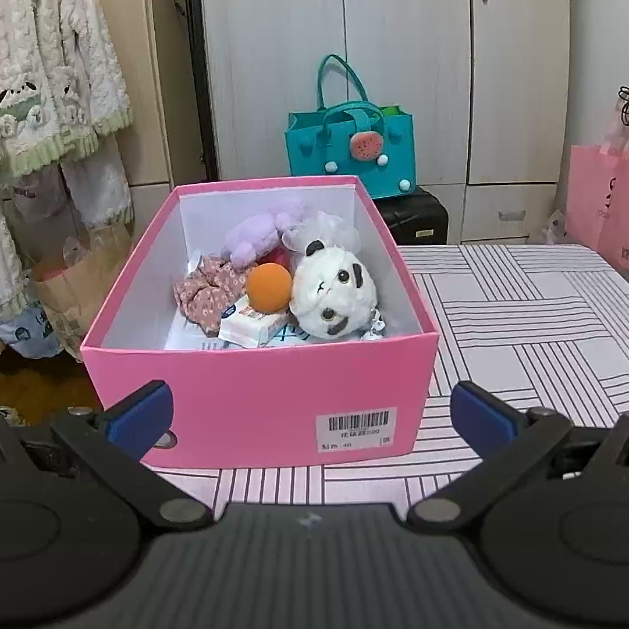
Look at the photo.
Q1. How far does the purple plush toy at (259, 233) lie from the point of view of this shot?
A1. 420 millimetres.

Q2. Can you tell whether the purple plush toy at (259, 233) is broader than 20 millimetres?
A2. Yes.

Q3. How far from the camera would you say the pink box at (246, 408) is?
A3. 246 millimetres.

